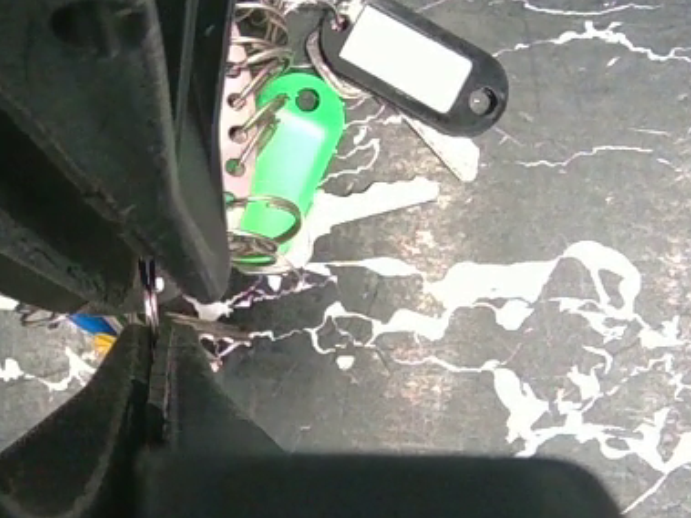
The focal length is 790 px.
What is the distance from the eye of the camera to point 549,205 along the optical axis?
206 mm

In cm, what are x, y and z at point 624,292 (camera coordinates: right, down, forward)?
(6.7, 0.8, 21.1)

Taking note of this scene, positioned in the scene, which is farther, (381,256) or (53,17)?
(381,256)

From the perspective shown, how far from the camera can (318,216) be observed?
0.203m

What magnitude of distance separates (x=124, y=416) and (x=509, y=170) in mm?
136

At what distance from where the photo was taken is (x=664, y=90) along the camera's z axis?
0.671 ft

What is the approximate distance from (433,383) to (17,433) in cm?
11.2

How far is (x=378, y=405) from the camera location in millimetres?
210

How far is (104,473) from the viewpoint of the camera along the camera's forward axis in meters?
0.074

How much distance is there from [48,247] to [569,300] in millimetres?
142

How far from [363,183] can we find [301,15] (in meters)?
0.044

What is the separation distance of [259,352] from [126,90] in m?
0.140

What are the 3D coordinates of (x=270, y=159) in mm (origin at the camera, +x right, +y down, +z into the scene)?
(-18, -23, 182)

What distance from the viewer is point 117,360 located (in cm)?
11.7

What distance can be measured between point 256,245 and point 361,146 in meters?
0.039

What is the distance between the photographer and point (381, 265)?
20.5 cm

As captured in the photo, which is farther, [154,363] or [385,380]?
[385,380]

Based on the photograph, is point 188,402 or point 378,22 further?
point 378,22

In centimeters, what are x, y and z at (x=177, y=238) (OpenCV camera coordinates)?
(-2.4, -0.3, 11.0)

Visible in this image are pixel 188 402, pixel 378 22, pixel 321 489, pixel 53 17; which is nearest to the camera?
pixel 321 489

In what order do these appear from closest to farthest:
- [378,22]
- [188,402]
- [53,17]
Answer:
[53,17], [188,402], [378,22]

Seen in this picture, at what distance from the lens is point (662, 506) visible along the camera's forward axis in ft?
0.718

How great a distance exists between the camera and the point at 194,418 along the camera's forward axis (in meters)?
0.093
